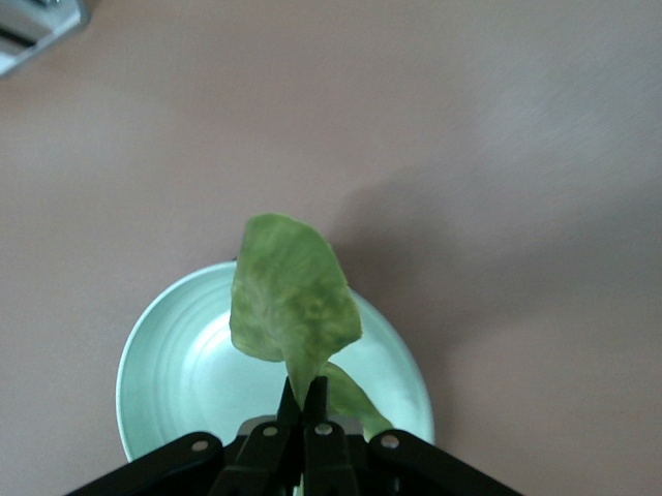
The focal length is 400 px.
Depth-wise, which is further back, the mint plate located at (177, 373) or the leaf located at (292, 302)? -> The mint plate is further.
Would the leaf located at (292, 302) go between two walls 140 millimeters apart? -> yes
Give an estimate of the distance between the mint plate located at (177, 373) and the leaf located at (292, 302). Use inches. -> roughly 6.4 inches
